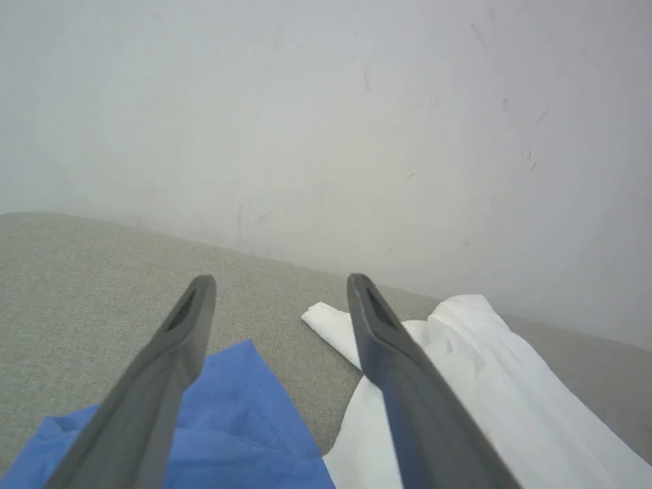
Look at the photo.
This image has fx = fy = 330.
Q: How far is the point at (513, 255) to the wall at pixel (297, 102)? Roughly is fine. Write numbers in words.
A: four hundred seventy-three millimetres
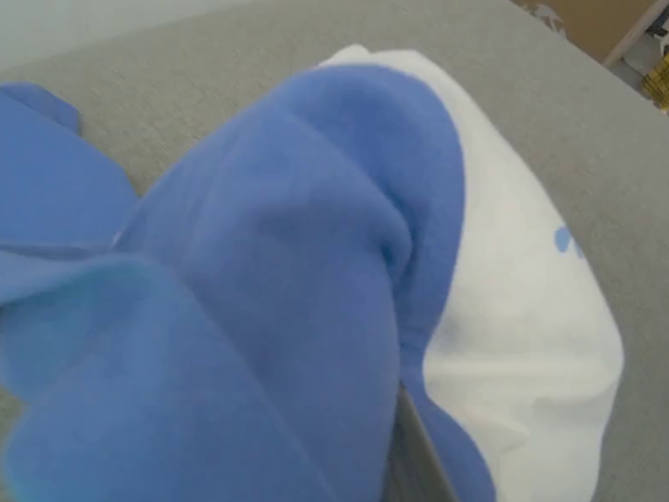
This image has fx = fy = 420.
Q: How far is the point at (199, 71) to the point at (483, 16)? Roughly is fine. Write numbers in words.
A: three hundred thirty-five millimetres
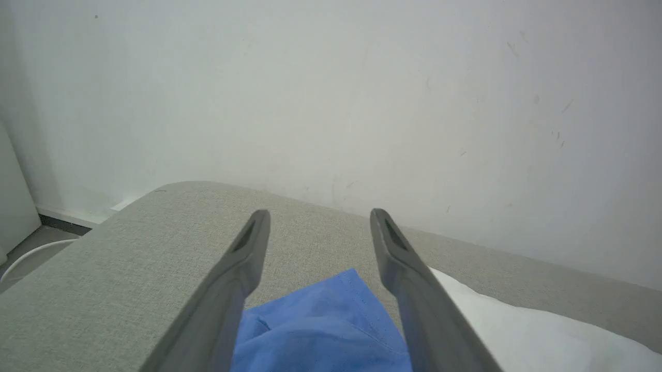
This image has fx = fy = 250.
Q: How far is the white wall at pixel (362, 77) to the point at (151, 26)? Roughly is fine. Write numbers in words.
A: four hundred six millimetres
